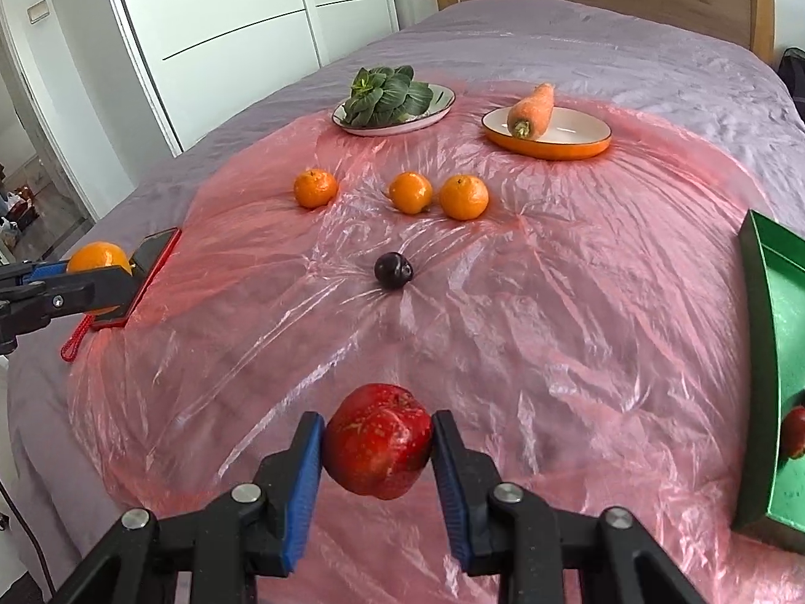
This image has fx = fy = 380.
(1) If the carrot were turned to face away from the dark round fruit near (392,270), which way would it face in the image, left or right?
A) right B) left
Solution: A
(2) Which direction should the carrot be nudged, right or left, to bring it sideways toward the red apple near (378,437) in the picture?
A) right B) left
Solution: B
(3) When painting this scene from back to front, would the red apple be painted before the carrot?
A) no B) yes
Solution: A
